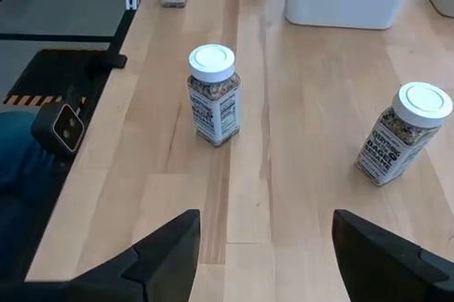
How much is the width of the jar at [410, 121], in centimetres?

4.9 cm

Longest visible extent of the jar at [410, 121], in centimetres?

10.8 cm

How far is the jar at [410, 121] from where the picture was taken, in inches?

10.1 in

